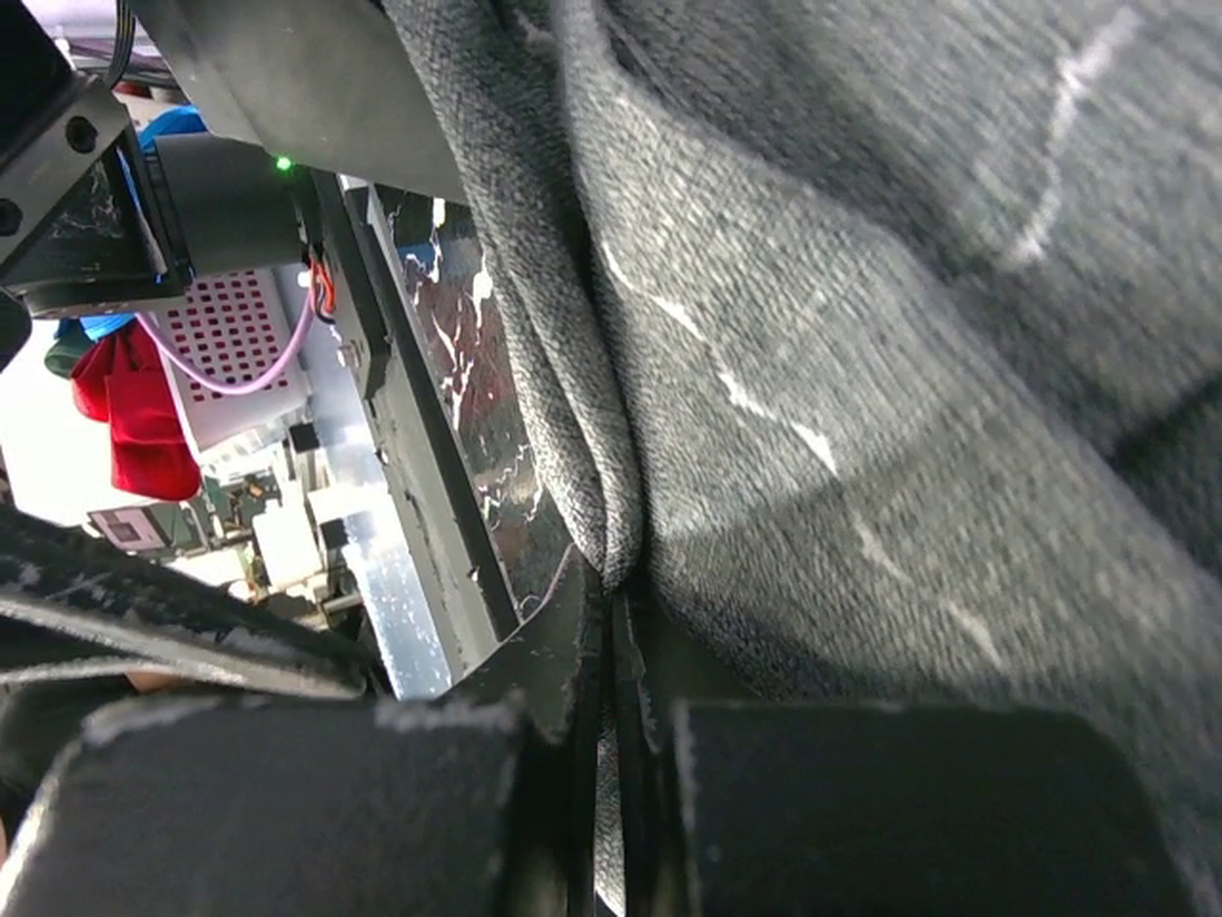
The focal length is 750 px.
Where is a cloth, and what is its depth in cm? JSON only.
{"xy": [121, 390], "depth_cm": 59.1}
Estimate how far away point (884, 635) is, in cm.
7.9
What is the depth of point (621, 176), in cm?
8.6
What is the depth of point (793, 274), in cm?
7.3
